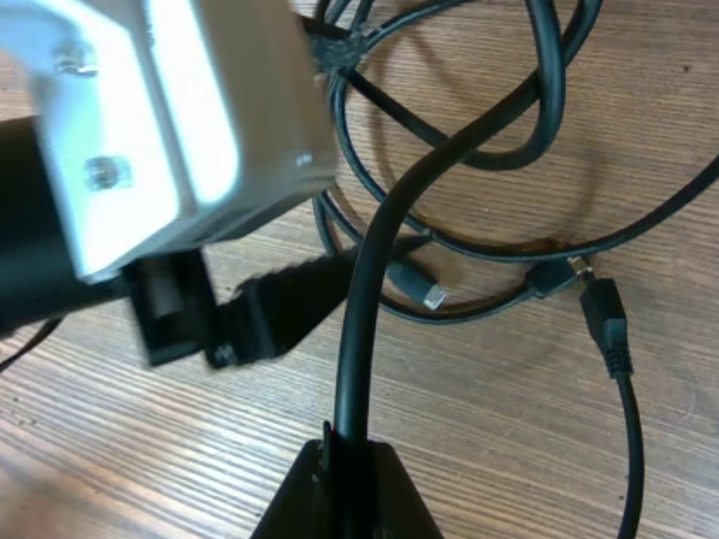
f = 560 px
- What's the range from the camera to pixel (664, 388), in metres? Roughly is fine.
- Approximately 0.26m.
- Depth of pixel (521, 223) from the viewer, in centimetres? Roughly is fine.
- Approximately 27cm.
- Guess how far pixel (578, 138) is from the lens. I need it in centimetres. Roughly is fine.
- Approximately 25cm.
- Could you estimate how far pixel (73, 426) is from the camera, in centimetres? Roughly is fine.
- Approximately 42cm.
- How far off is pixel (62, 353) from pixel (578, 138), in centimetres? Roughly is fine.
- Approximately 37cm.
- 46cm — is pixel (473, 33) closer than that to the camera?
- Yep.
